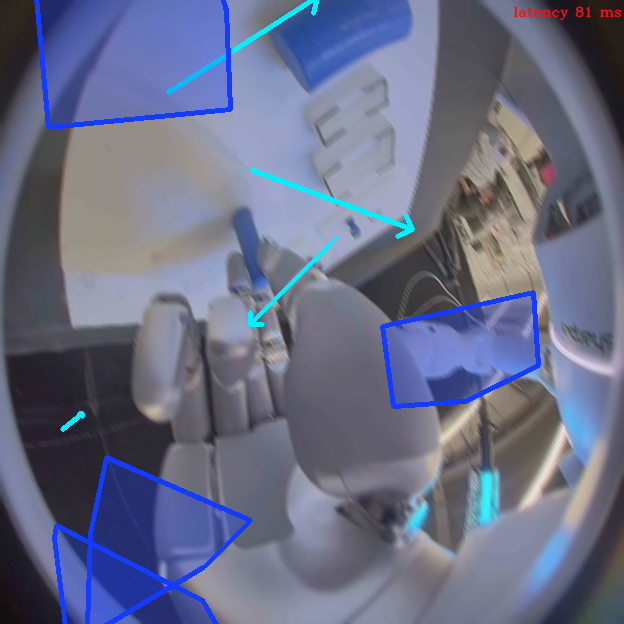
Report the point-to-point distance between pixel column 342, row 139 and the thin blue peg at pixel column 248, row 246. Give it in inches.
3.6
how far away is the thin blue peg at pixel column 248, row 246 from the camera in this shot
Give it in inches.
4.7
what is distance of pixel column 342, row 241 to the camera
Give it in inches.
10.8
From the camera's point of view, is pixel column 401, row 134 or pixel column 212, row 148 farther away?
pixel column 401, row 134
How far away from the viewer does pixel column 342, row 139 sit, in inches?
3.9
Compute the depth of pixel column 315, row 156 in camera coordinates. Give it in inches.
4.6
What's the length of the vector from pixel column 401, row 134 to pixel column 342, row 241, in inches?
6.3
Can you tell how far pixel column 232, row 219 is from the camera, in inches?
5.4
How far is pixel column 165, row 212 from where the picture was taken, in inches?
3.7
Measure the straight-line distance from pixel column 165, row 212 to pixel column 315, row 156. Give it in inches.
4.6
